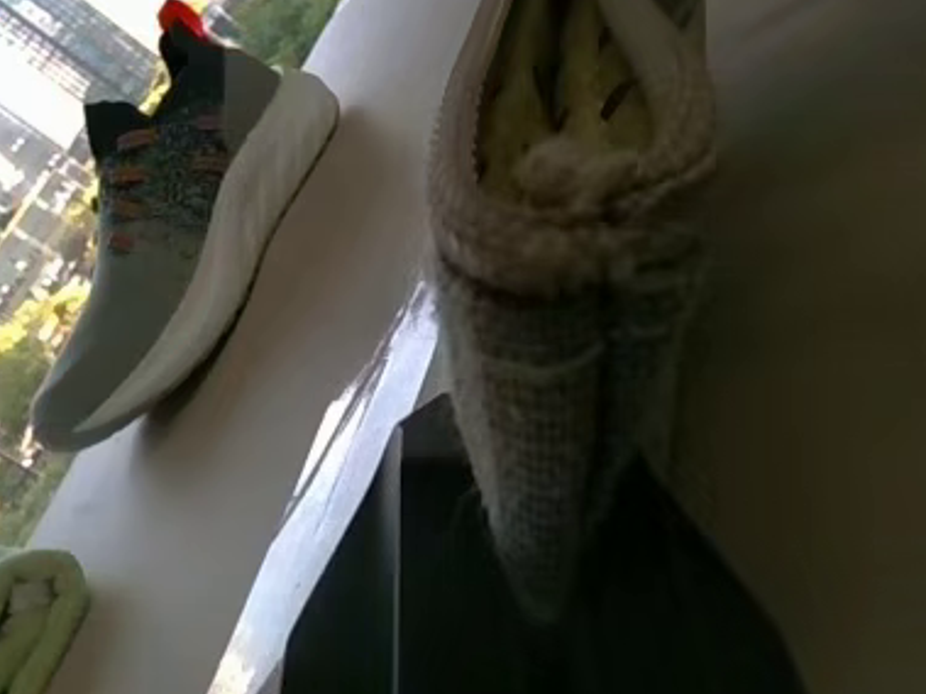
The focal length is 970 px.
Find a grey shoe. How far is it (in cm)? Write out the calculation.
Pixel: (199, 179)
Opposite edges: (41, 443), (243, 54)
Apparent size = sqrt((243 - 41)**2 + (443 - 54)**2) = 438 px
True size ~ 22.9 cm
Distance = focal length * true size / apparent size = 970 * 22.9 / 438 = 50.7 cm
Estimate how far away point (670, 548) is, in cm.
6.5
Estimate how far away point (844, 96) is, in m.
0.186
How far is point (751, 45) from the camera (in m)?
0.226
